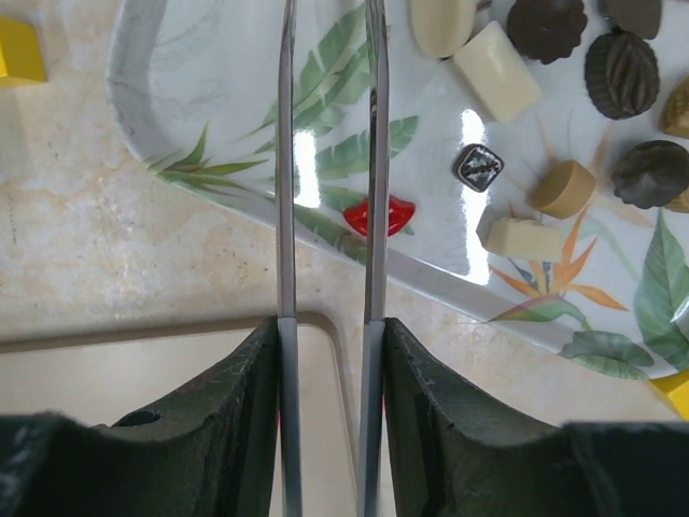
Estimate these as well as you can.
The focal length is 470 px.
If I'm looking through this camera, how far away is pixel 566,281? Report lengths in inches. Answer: 8.9 inches
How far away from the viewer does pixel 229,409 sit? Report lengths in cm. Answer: 7.7 centimeters
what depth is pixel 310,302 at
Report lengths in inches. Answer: 9.5 inches
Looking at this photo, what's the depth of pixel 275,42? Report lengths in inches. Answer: 8.1 inches
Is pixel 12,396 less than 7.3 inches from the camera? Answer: no
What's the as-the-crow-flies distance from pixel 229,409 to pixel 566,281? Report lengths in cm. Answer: 19.7 centimeters
